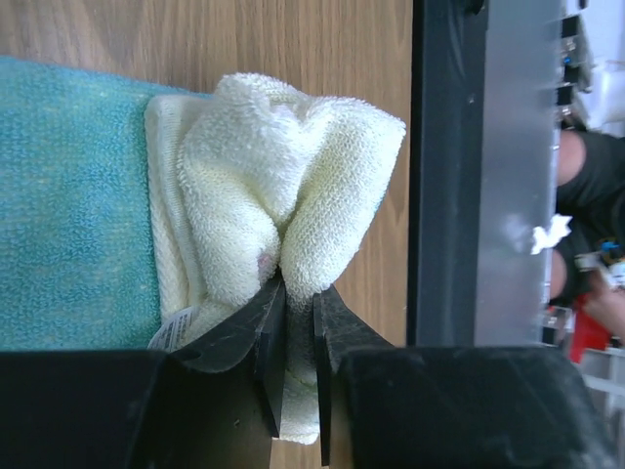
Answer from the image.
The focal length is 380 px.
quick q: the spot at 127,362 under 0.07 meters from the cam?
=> Yes
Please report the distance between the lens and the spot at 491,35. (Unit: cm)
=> 36.1 centimeters from the camera.
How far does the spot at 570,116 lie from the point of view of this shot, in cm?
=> The spot at 570,116 sits about 73.0 centimeters away.
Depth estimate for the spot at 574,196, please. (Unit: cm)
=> 84.6 centimeters or so.
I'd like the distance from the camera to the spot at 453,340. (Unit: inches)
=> 13.1 inches.
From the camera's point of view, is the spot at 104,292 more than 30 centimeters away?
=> No
